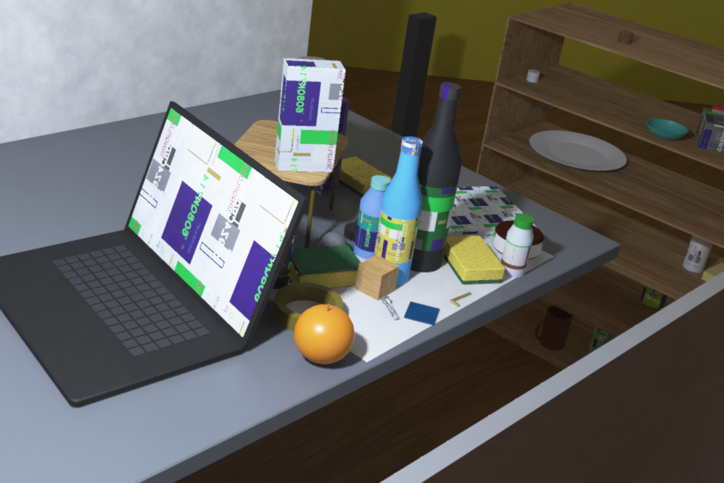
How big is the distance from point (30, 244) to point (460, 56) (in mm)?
3522

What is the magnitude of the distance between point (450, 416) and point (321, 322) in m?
1.20

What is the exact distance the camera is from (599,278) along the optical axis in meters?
2.66

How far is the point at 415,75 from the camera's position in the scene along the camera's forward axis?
3.39 m

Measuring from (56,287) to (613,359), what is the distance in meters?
0.77

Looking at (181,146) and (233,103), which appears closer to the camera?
(181,146)

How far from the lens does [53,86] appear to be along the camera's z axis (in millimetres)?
1720

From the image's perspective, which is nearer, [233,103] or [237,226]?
[237,226]

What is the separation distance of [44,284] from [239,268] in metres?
0.28

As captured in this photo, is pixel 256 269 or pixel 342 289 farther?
pixel 342 289

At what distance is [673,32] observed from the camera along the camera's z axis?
4.65m

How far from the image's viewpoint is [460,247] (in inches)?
59.33

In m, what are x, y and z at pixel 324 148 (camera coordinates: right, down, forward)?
(-0.058, -0.144, 1.421)

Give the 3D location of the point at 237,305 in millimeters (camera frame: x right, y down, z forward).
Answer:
(-167, 86, 1238)

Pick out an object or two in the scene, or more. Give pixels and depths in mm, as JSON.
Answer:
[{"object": "block", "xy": [376, 277], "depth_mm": 1372}, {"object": "bolt", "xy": [389, 306], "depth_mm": 1358}]

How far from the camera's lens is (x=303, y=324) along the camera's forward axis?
1.20 meters

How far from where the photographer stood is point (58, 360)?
1.15m

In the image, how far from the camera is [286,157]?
141.4cm
